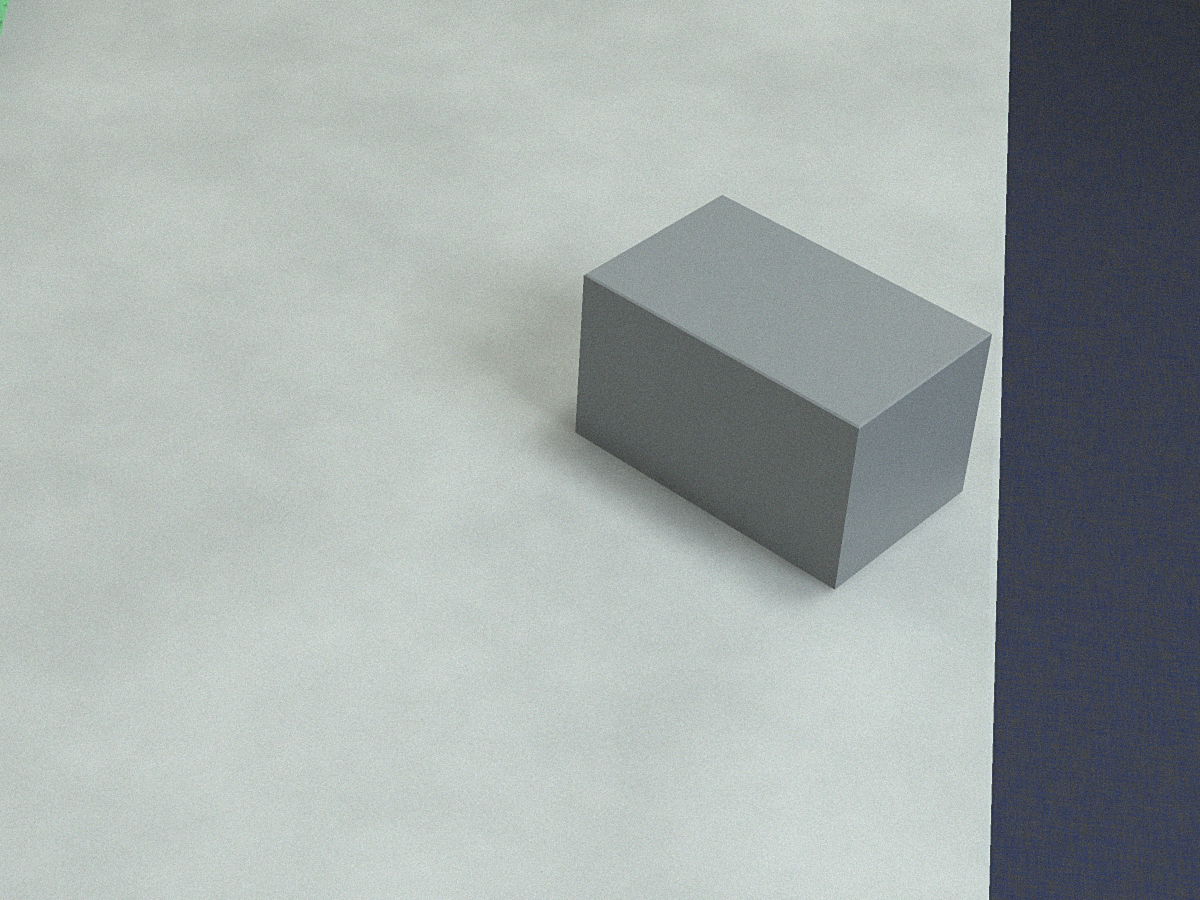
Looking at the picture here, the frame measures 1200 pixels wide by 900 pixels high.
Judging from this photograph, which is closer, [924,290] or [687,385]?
[687,385]

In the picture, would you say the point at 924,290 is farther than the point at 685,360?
Yes

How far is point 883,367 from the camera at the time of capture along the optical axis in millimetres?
550

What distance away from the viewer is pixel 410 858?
1.612ft

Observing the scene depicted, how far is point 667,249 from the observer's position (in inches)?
23.00

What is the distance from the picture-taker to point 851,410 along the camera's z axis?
0.54 metres

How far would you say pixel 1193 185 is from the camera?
223.0cm

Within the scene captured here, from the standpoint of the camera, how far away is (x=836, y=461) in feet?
1.78

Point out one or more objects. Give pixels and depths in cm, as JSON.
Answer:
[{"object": "block", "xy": [779, 386], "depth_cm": 54.4}]

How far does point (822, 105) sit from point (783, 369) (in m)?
0.22

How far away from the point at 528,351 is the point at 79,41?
0.21 m

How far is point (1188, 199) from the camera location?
2.21m

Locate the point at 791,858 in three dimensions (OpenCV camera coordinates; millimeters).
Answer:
(40, 86, 496)

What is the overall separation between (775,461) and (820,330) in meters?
0.03

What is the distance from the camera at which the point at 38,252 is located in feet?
2.16

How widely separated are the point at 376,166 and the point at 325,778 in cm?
24.8

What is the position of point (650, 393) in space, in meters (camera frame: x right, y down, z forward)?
(0.012, -0.014, 0.577)

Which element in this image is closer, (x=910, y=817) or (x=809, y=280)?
(x=910, y=817)
